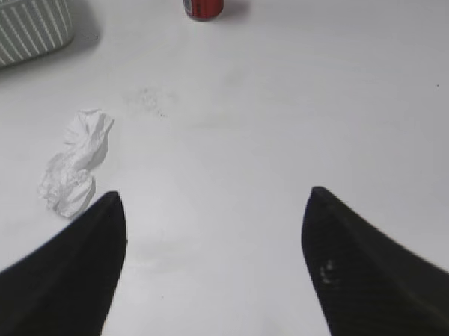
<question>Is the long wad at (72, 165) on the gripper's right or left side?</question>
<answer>left</answer>
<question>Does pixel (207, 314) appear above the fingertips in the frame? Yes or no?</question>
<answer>no</answer>
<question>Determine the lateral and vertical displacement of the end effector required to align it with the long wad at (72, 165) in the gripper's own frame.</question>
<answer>5.7in to the left, then 4.2in down</answer>
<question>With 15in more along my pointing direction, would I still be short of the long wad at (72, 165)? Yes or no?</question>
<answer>no</answer>
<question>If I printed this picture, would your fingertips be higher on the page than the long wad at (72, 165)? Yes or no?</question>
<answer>no</answer>
